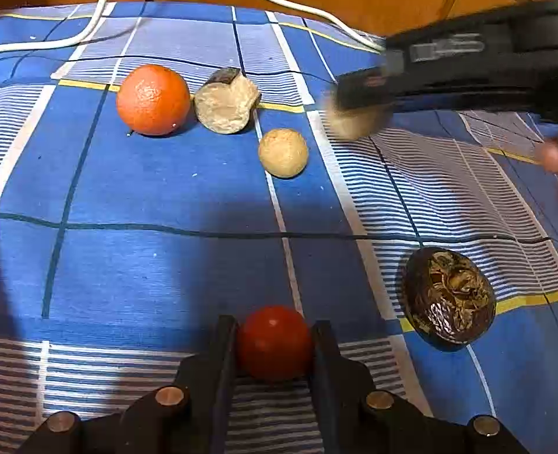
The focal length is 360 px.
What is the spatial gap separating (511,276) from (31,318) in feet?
0.79

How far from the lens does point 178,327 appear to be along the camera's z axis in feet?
0.38

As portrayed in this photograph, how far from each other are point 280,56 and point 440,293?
233 mm

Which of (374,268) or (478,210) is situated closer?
(374,268)

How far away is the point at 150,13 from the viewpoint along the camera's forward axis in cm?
29.5

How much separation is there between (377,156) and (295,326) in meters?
0.14

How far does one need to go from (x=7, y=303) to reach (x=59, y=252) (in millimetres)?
30

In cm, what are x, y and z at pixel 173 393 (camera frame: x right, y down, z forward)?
(-2.5, 4.0, 7.7)

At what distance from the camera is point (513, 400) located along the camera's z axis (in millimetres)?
126

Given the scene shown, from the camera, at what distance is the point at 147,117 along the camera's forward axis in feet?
0.53

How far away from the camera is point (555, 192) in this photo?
285 mm

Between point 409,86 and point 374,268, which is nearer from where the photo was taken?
point 409,86

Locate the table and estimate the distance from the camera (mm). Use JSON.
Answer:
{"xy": [158, 266], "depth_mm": 130}

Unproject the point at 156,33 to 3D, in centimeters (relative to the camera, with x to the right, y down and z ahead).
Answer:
(-10.5, -16.8, 26.5)

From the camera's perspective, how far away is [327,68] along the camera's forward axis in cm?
28.7

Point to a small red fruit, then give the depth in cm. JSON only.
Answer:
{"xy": [274, 342], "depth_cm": 10.6}

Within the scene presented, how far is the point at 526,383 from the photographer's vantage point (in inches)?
5.25

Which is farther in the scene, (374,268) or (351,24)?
(351,24)

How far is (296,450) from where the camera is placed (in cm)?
9.8
